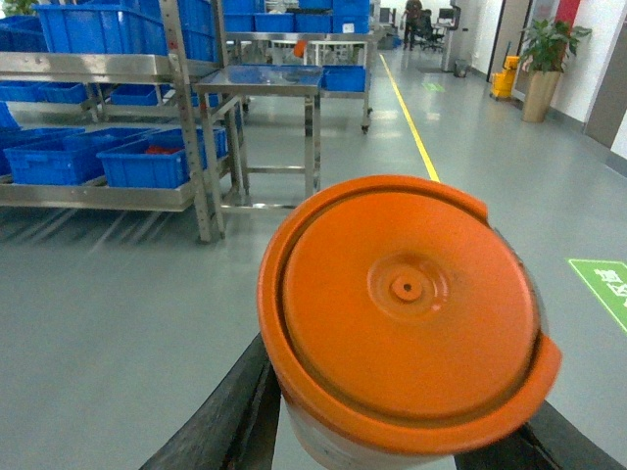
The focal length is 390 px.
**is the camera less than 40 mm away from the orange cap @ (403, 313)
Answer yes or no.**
no

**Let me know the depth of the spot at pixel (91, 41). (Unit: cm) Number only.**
144.1

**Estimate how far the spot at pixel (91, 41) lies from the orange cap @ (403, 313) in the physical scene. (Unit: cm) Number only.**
179.1

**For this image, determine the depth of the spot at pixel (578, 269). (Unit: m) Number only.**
1.868

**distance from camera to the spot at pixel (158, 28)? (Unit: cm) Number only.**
162.7

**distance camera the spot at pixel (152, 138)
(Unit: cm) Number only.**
212.3

